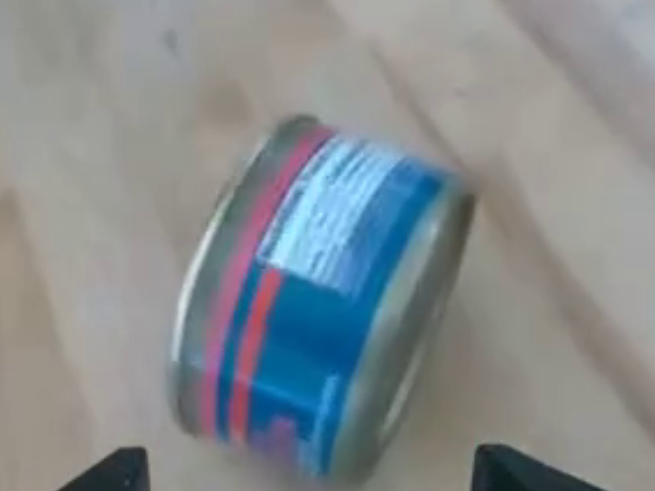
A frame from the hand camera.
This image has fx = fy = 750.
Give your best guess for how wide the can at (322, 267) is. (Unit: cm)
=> Approximately 5.5 centimetres.
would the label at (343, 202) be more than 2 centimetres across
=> yep
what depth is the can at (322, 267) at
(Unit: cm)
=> About 15.7 centimetres from the camera.
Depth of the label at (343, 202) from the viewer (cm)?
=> Somewhere near 16.2 centimetres.
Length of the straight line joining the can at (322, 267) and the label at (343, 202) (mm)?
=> About 16 millimetres apart.
